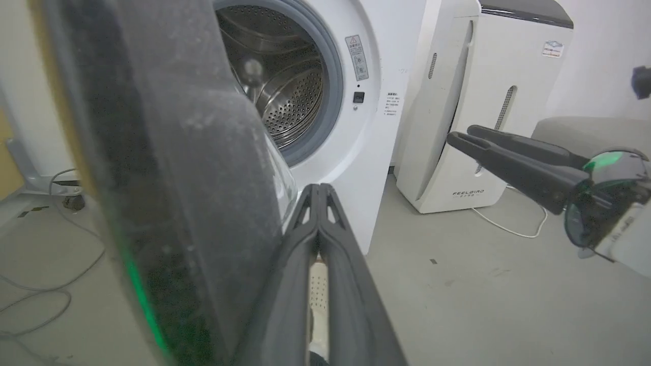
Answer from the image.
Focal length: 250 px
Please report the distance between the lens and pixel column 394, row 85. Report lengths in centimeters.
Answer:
48.4 cm
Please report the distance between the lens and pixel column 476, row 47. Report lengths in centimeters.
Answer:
65.1 cm
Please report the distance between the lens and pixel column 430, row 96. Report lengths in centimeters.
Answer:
83.3 cm
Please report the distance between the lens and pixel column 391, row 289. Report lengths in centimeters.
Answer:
66.7 cm
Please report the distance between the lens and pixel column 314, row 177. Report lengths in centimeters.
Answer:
56.4 cm
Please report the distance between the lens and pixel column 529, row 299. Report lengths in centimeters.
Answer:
65.7 cm
